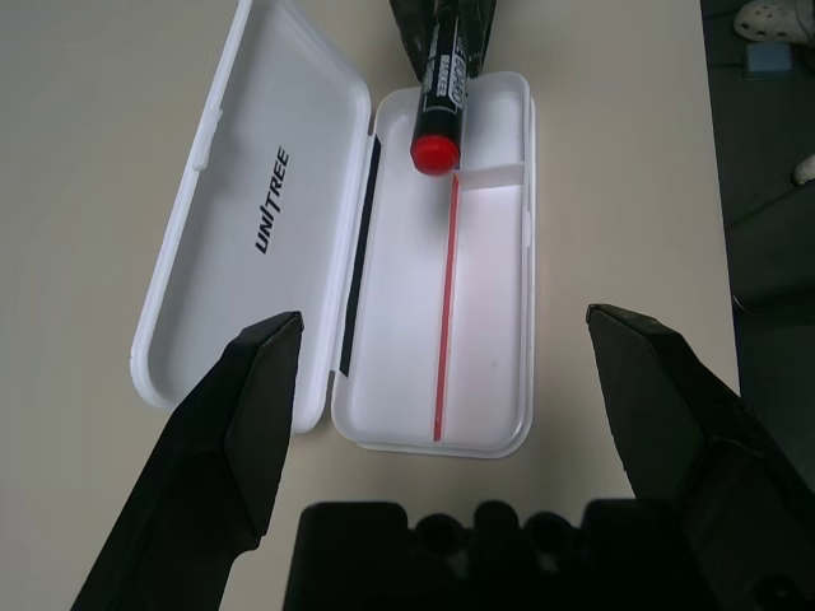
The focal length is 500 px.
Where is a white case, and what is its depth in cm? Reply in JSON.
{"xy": [287, 102], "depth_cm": 23.8}
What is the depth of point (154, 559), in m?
0.07
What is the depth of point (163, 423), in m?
0.26
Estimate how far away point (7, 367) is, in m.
0.30
